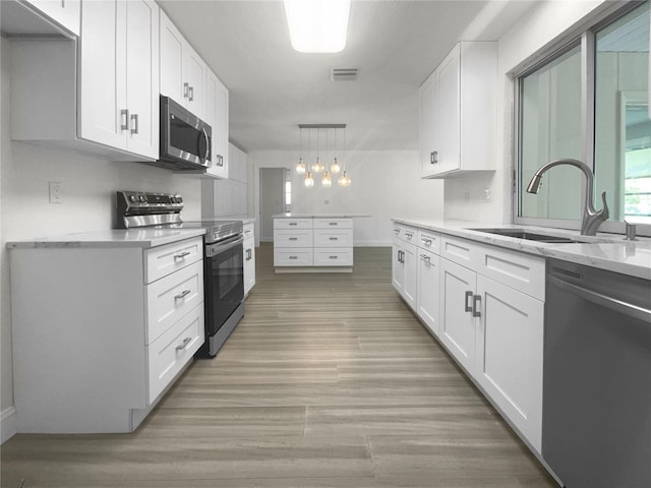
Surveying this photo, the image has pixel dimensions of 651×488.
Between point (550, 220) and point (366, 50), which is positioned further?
point (366, 50)

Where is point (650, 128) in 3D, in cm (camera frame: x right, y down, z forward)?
(153, -55, 203)

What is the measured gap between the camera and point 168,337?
6.86 feet

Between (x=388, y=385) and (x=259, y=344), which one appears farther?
(x=259, y=344)

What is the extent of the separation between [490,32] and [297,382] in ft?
9.51

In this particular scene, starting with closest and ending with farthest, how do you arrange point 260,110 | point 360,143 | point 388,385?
1. point 388,385
2. point 260,110
3. point 360,143

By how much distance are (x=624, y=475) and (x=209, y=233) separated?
233 cm

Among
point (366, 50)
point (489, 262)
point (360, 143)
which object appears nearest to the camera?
point (489, 262)

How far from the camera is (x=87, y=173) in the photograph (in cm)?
238

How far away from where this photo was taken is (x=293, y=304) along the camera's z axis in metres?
4.30

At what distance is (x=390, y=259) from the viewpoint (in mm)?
7863

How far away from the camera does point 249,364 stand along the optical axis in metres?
2.65

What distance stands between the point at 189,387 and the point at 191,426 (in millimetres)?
444

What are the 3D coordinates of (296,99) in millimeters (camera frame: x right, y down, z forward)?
(-348, -1738, 5145)

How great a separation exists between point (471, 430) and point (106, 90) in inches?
88.0

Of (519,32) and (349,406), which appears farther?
(519,32)

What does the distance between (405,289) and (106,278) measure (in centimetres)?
280

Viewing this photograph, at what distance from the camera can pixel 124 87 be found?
7.18ft

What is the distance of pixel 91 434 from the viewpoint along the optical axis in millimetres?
1814

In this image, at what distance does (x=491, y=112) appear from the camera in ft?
11.5

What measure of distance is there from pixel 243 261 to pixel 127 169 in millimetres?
1468

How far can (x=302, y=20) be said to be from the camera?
2.25 meters

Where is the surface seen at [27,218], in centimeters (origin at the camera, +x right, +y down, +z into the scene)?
(-130, -11, 188)
